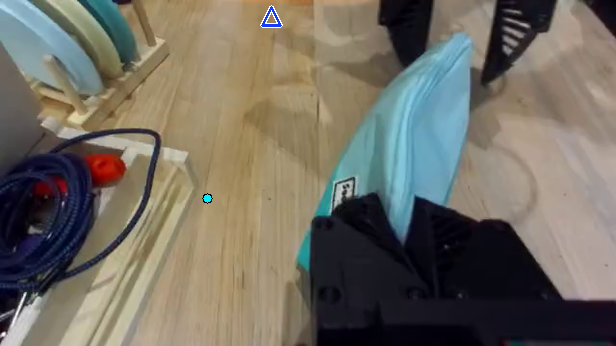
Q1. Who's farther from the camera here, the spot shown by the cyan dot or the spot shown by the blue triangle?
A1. the spot shown by the blue triangle

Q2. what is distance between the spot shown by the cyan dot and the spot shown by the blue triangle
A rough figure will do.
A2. 258 mm

